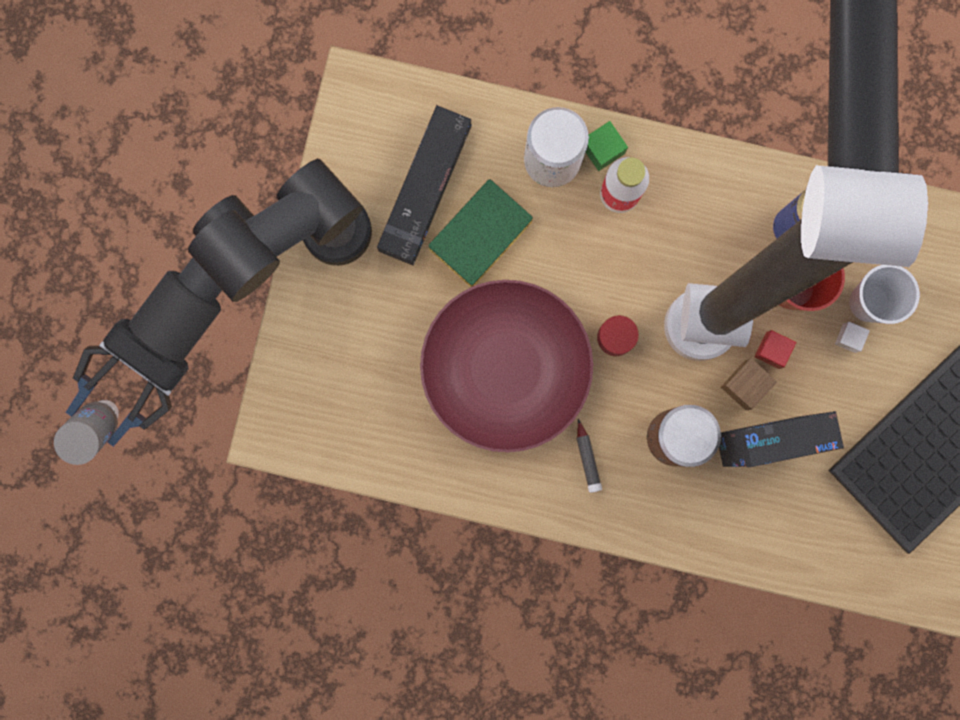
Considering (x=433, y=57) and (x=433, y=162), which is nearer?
(x=433, y=162)

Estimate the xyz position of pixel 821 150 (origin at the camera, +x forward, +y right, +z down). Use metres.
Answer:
(2.603, 0.621, -0.381)

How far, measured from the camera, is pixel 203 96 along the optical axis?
2.61 m

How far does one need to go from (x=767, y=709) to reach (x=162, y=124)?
151.1 centimetres

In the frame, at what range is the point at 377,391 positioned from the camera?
164.8cm

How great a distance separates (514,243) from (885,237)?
0.77 meters

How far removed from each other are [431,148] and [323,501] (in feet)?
3.52

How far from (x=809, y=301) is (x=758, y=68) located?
1086 millimetres

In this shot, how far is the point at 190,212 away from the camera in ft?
8.51

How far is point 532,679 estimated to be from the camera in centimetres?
253.4

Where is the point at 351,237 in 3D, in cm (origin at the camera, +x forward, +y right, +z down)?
(161.9, -14.5, -13.9)

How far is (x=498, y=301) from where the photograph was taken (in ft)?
5.37

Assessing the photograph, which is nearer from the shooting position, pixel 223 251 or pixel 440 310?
pixel 223 251

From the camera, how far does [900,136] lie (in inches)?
102.57

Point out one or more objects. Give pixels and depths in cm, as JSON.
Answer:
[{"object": "bowl", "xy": [506, 365], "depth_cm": 164.6}, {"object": "cube", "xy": [852, 337], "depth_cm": 162.8}]

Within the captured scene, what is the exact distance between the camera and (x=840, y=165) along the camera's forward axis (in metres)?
0.95

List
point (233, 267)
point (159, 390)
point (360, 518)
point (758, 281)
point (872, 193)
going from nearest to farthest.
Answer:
point (872, 193)
point (758, 281)
point (233, 267)
point (159, 390)
point (360, 518)

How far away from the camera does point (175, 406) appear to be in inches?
101.10
